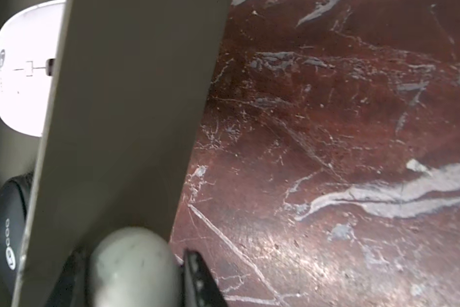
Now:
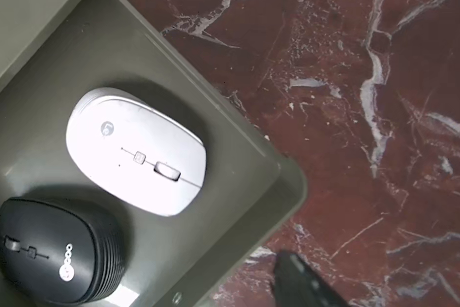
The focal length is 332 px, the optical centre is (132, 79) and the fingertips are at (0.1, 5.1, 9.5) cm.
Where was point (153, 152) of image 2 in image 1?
[38, 52]
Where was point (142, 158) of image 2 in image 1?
[31, 67]
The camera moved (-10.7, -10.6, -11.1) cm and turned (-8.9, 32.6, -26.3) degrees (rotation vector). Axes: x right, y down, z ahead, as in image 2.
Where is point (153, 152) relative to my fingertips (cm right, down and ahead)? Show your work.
Same point in image 1: (38, 52)
Lens distortion: small
Without the rotation = (38, 52) rotated by (8.9, -32.6, 26.3) degrees = (-190, -139)
Disparity in x = -190 - 153 = -343 px
Pixels from centre = -190 - 132 = -322 px
Depth = (focal length × move right - pixels from centre × move ahead) / disparity = (332 × (-10.7) - (-322) × (-11.1)) / (-343) = (-3552.4 - 3574.2) / (-343) = -7126.6 / (-343) = 20.8 cm
Right of the camera ≈ 1.3 cm
Down from the camera ≈ 4.3 cm
Offset = (right, down, depth) - fingertips = (1.3, 4.3, 20.8) - (0.1, 5.1, 9.5) = (1.2, -0.8, 11.3) cm
Between the fingers? no
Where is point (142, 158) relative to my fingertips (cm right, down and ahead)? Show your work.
Same point in image 1: (31, 67)
Lens distortion: small
Without the rotation = (31, 67) rotated by (8.9, -32.6, 26.3) degrees = (-214, -127)
Disparity in x = -214 - 142 = -356 px
Pixels from centre = -214 - 132 = -346 px
Depth = (focal length × move right - pixels from centre × move ahead) / disparity = (332 × (-10.7) - (-346) × (-11.1)) / (-356) = (-3552.4 - 3840.6) / (-356) = -7393 / (-356) = 20.8 cm
Right of the camera ≈ 0.7 cm
Down from the camera ≈ 4.7 cm
Offset = (right, down, depth) - fingertips = (0.7, 4.7, 20.8) - (0.1, 5.1, 9.5) = (0.6, -0.4, 11.3) cm
Between the fingers? no
